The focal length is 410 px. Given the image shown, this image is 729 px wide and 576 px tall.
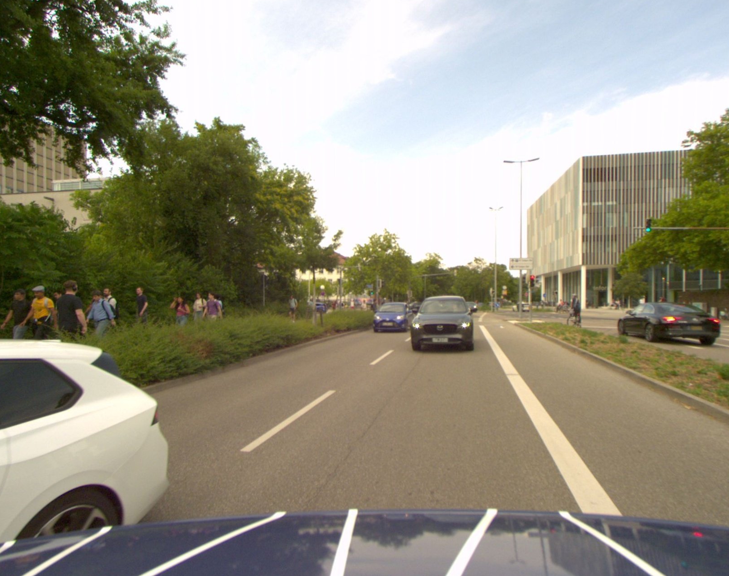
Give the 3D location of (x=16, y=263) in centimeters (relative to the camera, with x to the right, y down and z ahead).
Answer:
(-946, -66, 1095)

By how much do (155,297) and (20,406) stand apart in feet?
52.0

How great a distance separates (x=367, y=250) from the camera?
64630mm

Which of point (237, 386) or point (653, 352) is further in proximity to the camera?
point (653, 352)

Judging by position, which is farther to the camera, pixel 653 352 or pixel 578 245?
pixel 578 245

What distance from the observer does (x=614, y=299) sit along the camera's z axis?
2669 inches

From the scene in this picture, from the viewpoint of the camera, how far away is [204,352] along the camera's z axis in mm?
8762

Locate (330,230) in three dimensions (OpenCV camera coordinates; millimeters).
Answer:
(-1440, -2358, 17208)

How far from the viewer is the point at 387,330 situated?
22535 mm

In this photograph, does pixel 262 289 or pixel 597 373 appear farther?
pixel 262 289

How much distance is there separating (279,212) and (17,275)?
14556 millimetres

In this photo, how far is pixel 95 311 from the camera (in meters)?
10.5

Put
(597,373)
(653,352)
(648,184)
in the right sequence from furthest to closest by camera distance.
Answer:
1. (648,184)
2. (653,352)
3. (597,373)

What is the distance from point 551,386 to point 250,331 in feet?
24.9

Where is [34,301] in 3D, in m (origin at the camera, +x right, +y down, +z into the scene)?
(-9.08, 0.38, 11.05)

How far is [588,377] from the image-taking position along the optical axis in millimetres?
8372

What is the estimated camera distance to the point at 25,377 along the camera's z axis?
7.12 feet

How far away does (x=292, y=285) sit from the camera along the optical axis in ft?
99.0

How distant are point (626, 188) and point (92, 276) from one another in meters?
85.6

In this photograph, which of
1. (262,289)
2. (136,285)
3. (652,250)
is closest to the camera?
(136,285)

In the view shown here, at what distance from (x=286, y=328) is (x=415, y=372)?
4962 millimetres

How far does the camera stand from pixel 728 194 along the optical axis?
97.2 ft

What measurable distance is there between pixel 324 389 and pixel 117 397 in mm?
5401
